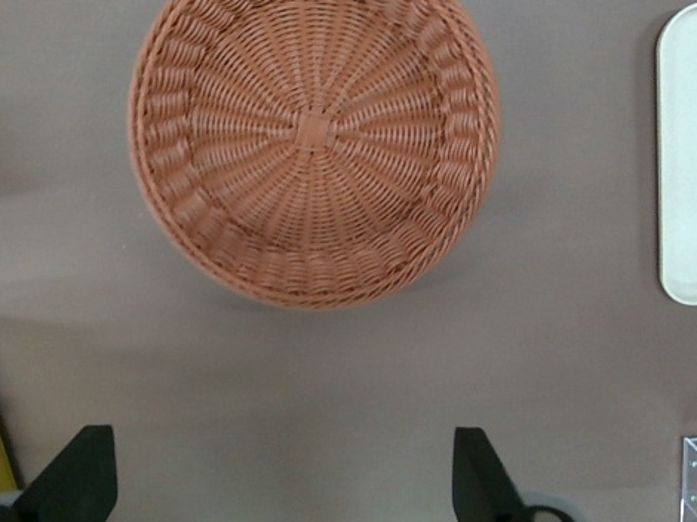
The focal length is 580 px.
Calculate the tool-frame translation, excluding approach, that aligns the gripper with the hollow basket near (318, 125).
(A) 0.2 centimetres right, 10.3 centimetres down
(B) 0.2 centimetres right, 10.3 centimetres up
B
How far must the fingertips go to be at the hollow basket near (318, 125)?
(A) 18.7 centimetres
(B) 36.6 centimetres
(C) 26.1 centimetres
B
